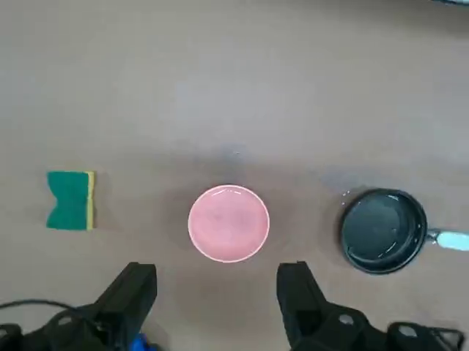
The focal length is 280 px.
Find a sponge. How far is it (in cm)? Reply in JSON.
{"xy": [70, 199], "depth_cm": 49.6}
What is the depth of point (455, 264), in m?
0.558
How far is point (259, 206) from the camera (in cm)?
49.3
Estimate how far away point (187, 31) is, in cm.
46.3
